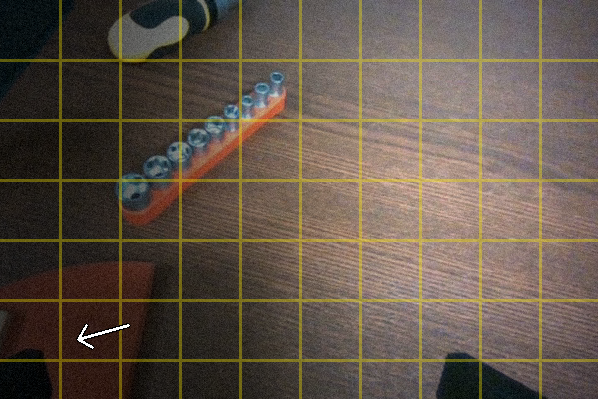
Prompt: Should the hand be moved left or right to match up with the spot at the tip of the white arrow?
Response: My answer: left.

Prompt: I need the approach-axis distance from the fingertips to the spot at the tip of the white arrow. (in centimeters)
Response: 6.3 centimetres in the pointing direction.

